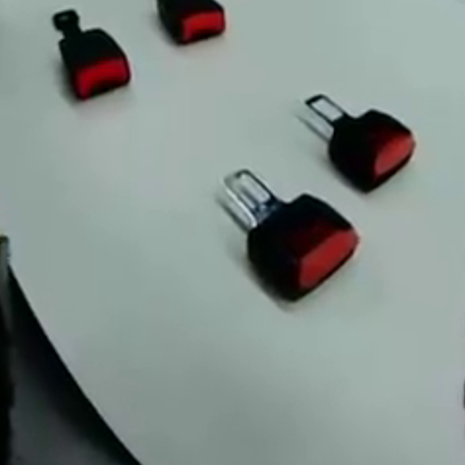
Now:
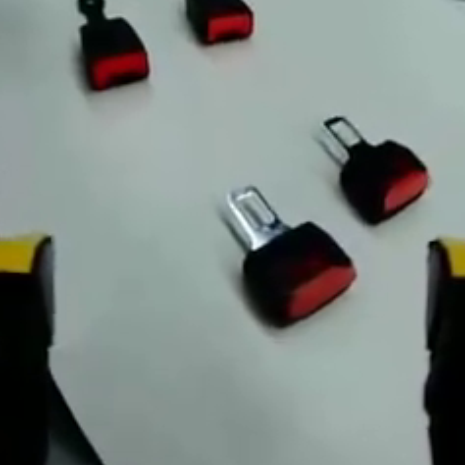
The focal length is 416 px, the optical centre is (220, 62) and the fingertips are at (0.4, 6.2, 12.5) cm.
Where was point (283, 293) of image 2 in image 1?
[290, 266]
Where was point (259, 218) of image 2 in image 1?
[255, 198]
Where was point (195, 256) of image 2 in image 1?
[197, 242]
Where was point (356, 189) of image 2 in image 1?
[344, 160]
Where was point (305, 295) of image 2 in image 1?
[312, 265]
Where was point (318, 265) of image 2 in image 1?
[321, 235]
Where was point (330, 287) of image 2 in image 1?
[335, 255]
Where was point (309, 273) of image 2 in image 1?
[312, 244]
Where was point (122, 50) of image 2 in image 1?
[102, 58]
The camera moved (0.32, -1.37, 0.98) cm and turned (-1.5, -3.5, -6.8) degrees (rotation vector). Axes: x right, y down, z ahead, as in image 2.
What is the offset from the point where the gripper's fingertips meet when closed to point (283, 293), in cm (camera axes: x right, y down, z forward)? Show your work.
Same point in image 1: (290, 266)
Lens distortion: too large to triangulate
Estimated depth ~ 18.1 cm
Right of the camera ~ 3.1 cm
Down from the camera ~ 11.4 cm
Offset = (right, down, depth) - fingertips = (3.1, 11.4, 18.1) - (0.4, 6.2, 12.5) = (2.7, 5.2, 5.6) cm
If I closed now, would that point be between the fingertips? no
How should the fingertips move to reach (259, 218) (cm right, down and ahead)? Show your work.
Same point in image 1: (255, 198)
Lens distortion: too large to triangulate
Estimated depth ~ 23.7 cm
Right of the camera ~ 2.4 cm
Down from the camera ~ 9.4 cm
Offset = (right, down, depth) - fingertips = (2.4, 9.4, 23.7) - (0.4, 6.2, 12.5) = (2.0, 3.2, 11.2) cm
If I closed now, would that point be between the fingertips? no
